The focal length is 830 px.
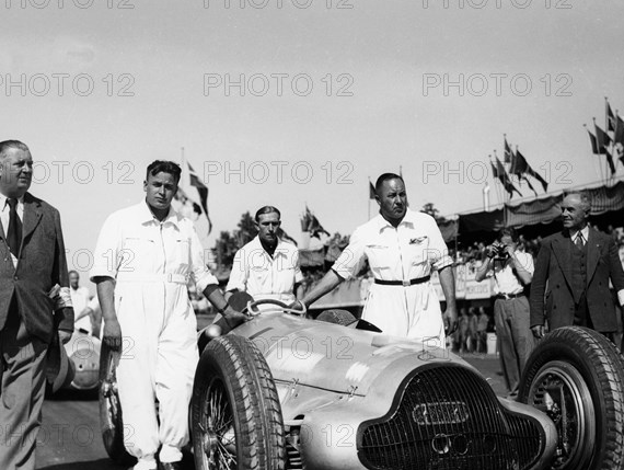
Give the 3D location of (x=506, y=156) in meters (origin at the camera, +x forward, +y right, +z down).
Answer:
(27.34, 6.41, -2.60)

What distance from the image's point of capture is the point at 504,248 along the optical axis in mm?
9832

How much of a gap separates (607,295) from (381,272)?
7.04 feet

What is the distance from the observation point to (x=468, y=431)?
386 cm

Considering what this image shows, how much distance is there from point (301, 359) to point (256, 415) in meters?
0.98

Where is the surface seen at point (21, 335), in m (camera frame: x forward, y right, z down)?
(4.88, -1.71, 0.59)

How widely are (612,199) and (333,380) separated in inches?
680

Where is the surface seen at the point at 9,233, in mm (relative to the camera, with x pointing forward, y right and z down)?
(5005, -1829, -7)

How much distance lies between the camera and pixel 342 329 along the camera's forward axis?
200 inches

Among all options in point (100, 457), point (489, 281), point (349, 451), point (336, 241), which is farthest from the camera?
point (336, 241)

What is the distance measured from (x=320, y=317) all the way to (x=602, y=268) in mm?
2888

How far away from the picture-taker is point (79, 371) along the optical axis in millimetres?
10684

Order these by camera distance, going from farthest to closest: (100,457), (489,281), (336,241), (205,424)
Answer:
(336,241) > (489,281) > (100,457) > (205,424)

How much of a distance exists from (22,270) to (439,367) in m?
2.57

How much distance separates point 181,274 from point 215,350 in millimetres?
1590

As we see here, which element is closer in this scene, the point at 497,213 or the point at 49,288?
the point at 49,288

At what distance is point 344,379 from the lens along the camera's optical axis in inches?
169

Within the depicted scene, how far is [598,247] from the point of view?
23.7ft

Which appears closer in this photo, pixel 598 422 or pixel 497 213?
pixel 598 422

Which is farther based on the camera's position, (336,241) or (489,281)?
(336,241)

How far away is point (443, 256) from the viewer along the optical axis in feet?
21.6

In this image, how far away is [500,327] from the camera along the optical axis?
10063 millimetres

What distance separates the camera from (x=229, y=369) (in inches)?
164
